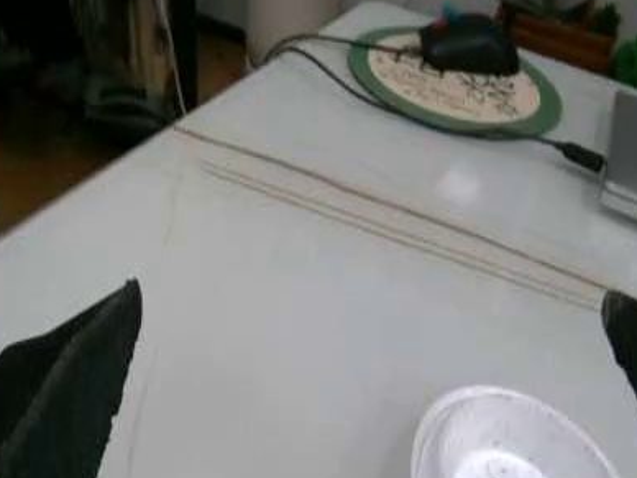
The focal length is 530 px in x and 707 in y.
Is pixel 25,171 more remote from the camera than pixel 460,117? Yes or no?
Yes

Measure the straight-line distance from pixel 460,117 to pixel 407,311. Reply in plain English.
Best guess: 22.5 cm.

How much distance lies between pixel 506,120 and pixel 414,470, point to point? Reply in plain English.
Estimated: 33.5 cm.

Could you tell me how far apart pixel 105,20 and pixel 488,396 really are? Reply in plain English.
roughly 214.8 cm

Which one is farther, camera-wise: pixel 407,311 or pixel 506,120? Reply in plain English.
Pixel 506,120.

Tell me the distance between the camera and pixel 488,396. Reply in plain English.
It's 24.6 cm away.

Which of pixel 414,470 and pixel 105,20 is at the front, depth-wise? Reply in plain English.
Pixel 414,470, it seems.

